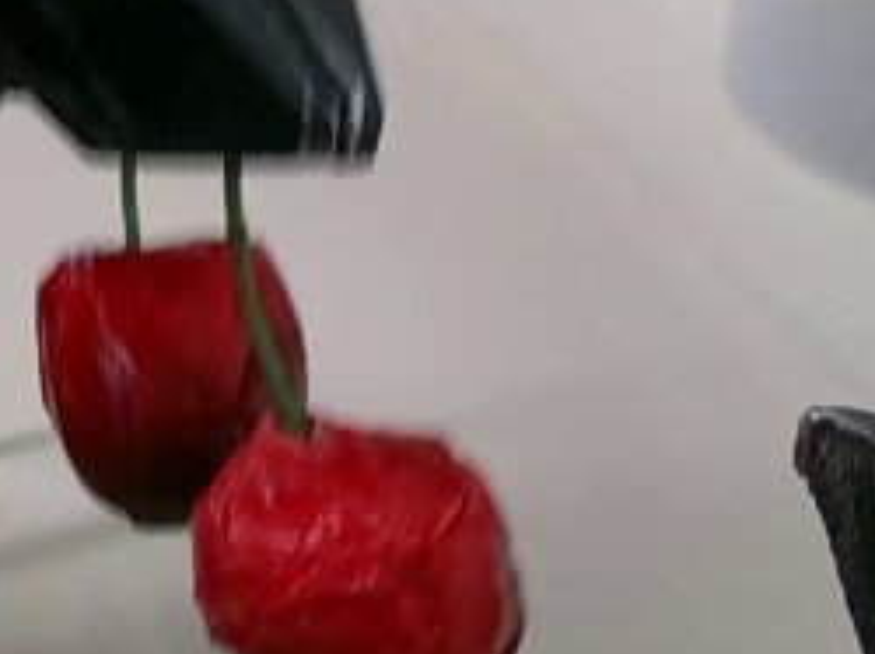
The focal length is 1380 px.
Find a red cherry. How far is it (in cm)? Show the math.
Location: (152, 382)
Edges: (50, 410), (254, 357)
Apparent size = √((254 - 50)² + (410 - 357)²) = 211 px
Actual size ≈ 2.1 cm
Distance from the camera = focal length · actual size / apparent size = 1380 · 2.1 / 211 = 13.7 cm
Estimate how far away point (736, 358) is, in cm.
39.1
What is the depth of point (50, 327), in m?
0.14
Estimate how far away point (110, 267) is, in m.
0.14
